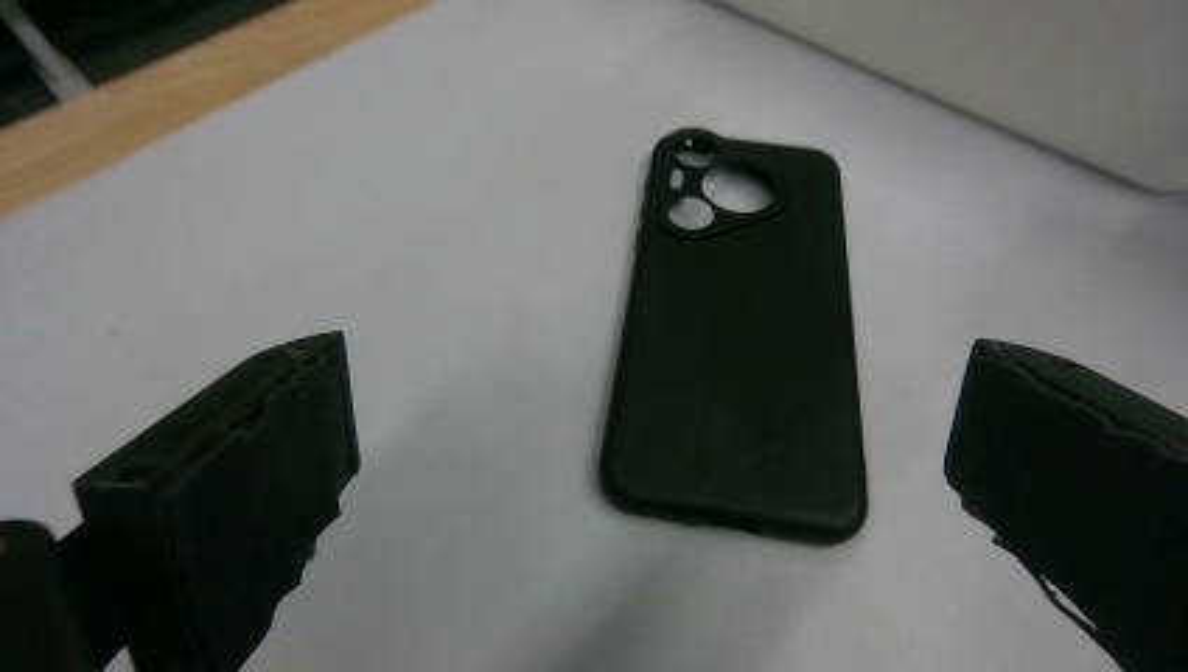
What width must the gripper clear to close on the black phone case?

75 millimeters

For this image, determine the depth of the black phone case.

179 millimeters

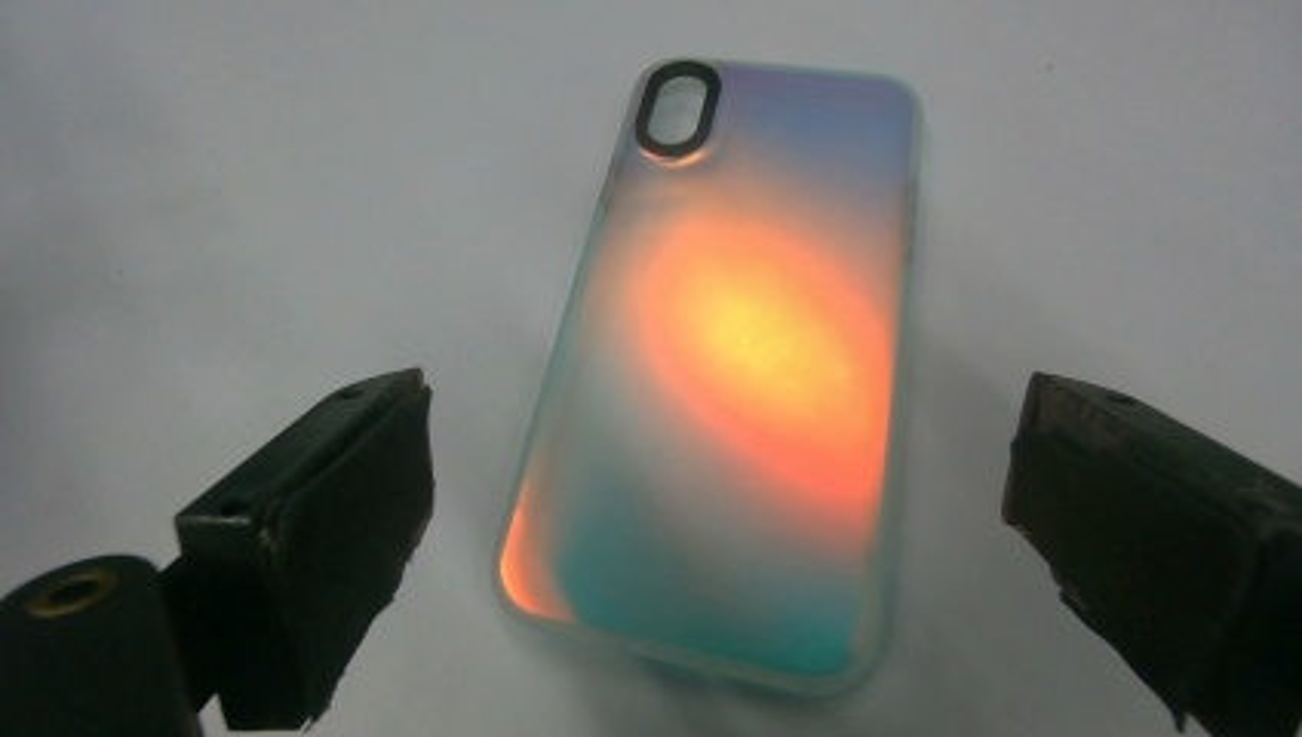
What width must the gripper clear to close on the iridescent phone case?

75 millimeters

For this image, determine the depth of the iridescent phone case.

134 millimeters

